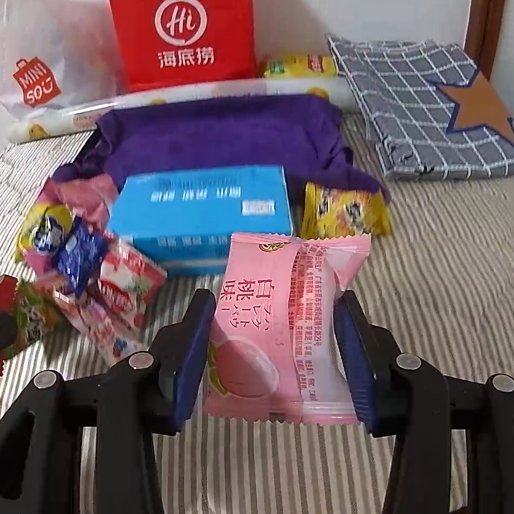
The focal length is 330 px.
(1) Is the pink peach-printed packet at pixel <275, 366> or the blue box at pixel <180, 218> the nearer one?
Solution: pink peach-printed packet
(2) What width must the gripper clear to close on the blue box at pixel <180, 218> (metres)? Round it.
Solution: 0.09
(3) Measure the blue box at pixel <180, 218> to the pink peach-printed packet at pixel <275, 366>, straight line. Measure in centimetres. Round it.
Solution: 18
